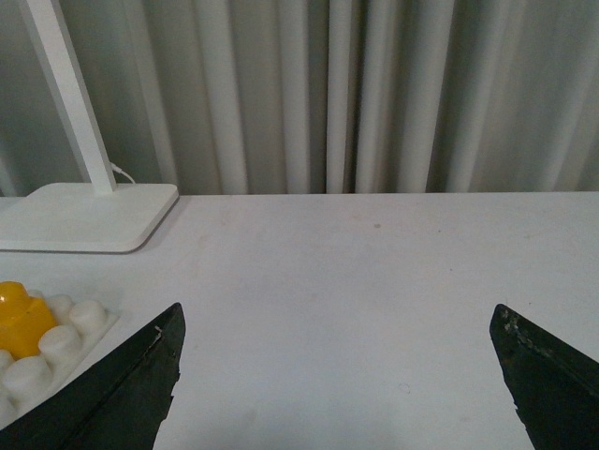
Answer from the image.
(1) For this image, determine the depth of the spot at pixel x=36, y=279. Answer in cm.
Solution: 41.2 cm
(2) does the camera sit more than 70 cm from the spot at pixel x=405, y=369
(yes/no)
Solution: no
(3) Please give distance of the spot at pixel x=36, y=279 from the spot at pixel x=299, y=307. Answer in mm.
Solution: 298 mm
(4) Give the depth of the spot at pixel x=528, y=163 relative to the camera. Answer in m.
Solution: 0.599 m
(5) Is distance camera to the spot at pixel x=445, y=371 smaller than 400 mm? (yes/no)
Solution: yes
